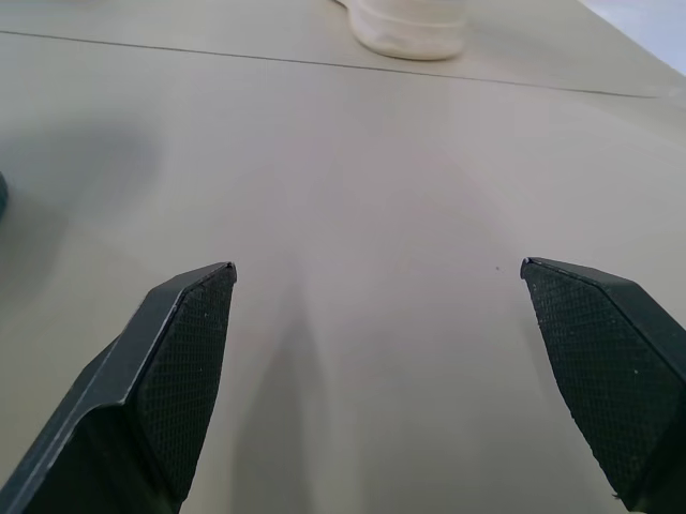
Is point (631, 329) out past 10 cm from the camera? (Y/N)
N
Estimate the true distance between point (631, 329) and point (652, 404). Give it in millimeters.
Approximately 11 mm
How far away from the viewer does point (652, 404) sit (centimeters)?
Approximately 6.1 cm
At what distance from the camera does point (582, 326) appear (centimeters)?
Approximately 7.8 cm
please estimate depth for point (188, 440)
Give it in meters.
Approximately 0.070 m
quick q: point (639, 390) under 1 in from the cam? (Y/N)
N
